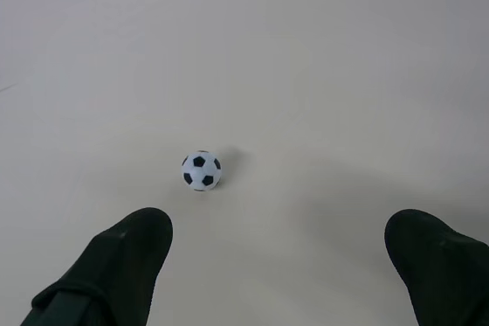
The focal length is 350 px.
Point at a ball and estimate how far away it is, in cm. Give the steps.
Location: (202, 170)
Edge pixels: (182, 177), (220, 164)
Apparent span = sqrt((220 - 182)^2 + (177 - 164)^2) = 40 px
True span: about 2.3 cm
Distance from the camera = focal length * true span / apparent span = 350 * 2.3 / 40 = 20.1 cm
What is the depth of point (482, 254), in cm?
7.1
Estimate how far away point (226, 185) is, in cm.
19.9
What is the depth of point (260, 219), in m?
0.176
